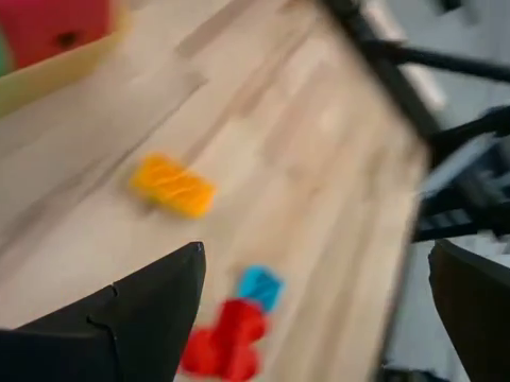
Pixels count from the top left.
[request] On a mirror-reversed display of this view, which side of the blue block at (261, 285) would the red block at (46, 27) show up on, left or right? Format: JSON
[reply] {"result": "right"}
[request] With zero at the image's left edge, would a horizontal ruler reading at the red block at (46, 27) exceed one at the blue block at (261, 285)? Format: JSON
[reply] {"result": "no"}
